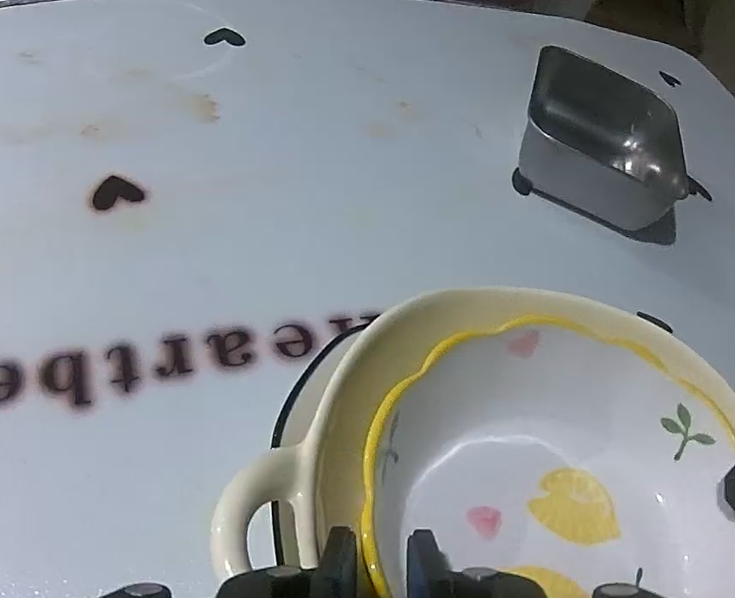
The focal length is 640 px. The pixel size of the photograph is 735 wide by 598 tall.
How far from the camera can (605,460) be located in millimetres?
216

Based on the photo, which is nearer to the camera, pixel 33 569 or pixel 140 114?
pixel 33 569

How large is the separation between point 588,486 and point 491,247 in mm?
150

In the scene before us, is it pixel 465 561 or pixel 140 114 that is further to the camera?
pixel 140 114

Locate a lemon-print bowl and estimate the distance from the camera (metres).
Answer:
(565, 481), 0.209 metres

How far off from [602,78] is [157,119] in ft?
0.956

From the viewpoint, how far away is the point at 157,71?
1.204 ft

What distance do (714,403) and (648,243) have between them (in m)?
0.184

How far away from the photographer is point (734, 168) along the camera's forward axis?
477 mm

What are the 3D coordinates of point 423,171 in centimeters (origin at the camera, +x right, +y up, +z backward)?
(3.1, 7.2, -35.4)

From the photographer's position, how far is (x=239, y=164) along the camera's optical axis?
32.5cm

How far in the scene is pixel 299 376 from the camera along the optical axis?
0.825ft

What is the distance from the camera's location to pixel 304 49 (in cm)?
41.6

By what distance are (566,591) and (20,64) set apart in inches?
16.24

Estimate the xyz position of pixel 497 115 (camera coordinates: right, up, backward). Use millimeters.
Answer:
(85, 124, -415)

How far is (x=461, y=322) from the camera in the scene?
202mm

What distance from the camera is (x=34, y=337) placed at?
23.5 cm

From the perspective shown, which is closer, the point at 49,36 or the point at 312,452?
the point at 312,452
